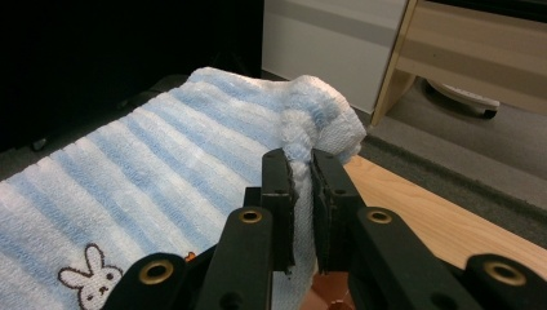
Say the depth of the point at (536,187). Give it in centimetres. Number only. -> 116.2
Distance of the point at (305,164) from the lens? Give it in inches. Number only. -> 4.0
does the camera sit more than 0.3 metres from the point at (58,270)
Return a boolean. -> False
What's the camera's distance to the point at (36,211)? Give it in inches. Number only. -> 4.4
